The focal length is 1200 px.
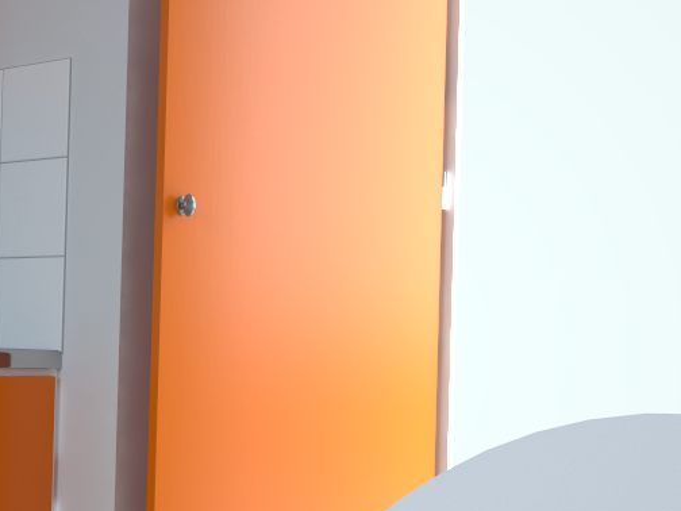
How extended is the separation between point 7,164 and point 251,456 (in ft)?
2.44

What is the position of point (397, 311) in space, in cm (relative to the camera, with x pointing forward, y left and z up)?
(263, -12, -12)

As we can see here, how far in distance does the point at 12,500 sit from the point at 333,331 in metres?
0.73

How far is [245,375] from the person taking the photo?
7.33 feet

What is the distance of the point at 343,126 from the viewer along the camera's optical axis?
2.49m

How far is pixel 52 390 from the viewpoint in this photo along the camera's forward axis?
7.16 feet

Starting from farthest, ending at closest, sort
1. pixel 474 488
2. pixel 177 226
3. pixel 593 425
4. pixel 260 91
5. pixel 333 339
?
1. pixel 333 339
2. pixel 260 91
3. pixel 177 226
4. pixel 474 488
5. pixel 593 425

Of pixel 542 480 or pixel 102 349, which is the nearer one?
pixel 542 480

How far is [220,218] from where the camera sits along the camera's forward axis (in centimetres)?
219

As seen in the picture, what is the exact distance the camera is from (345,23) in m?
2.50

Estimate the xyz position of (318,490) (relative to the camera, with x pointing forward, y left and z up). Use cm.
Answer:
(240, 4, -47)

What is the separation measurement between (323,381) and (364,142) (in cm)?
51

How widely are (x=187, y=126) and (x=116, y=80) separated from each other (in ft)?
0.55

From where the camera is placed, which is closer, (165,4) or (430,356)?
(165,4)

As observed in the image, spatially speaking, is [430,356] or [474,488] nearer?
[474,488]

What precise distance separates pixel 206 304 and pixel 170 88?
388mm

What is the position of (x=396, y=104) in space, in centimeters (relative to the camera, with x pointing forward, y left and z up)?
(264, -12, 33)

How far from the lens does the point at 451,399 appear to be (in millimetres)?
2765

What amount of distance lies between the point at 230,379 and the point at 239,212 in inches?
12.2

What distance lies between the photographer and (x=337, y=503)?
8.02ft

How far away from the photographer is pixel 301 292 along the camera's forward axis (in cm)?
237

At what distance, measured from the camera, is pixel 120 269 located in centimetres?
214

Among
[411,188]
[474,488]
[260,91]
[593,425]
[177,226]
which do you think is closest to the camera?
[593,425]
